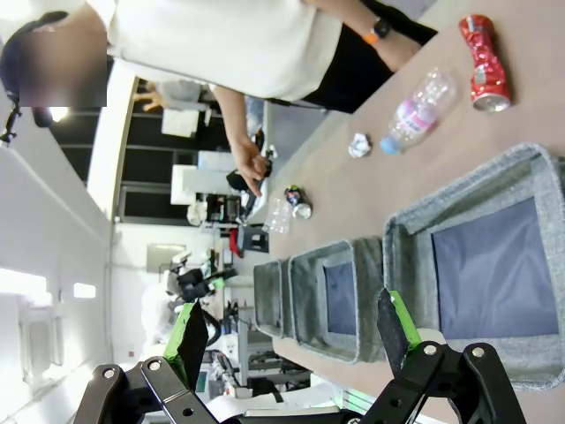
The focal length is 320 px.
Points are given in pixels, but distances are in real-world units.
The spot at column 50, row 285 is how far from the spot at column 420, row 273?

~327.4 centimeters.

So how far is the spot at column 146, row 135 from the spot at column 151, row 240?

~185.0 centimeters.

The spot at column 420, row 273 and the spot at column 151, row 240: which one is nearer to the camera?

The spot at column 420, row 273.

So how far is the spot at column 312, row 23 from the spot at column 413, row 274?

~51.8 centimeters.

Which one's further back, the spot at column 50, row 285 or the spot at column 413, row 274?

The spot at column 50, row 285.

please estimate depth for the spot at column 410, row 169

~50.7 centimeters.

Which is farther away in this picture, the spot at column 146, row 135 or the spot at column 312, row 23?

The spot at column 146, row 135.

